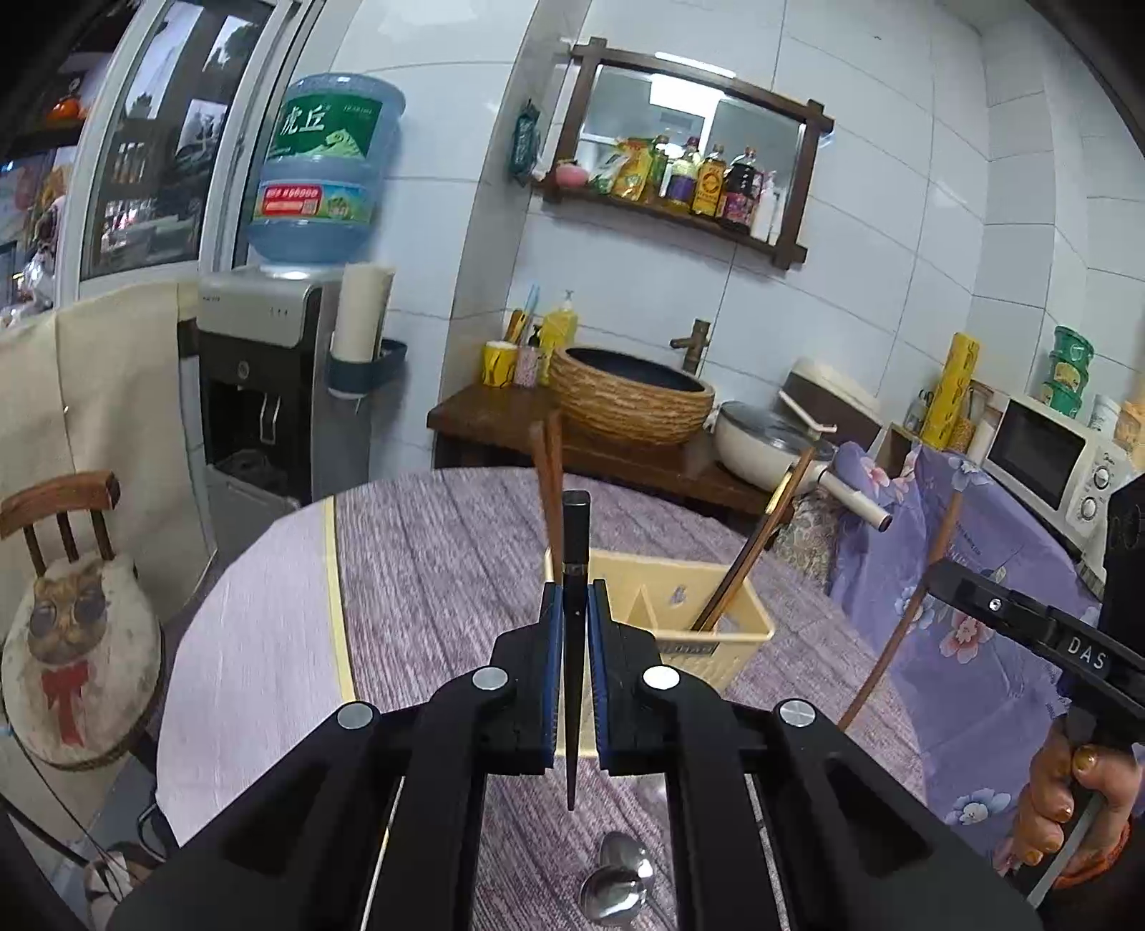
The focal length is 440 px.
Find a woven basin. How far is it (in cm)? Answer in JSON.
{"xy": [622, 395], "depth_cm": 82.3}
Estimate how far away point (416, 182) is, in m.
0.706
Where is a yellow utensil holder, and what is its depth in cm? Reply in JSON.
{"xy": [658, 596], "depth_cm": 29.9}
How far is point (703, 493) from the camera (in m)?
0.847
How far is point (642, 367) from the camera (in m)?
1.106
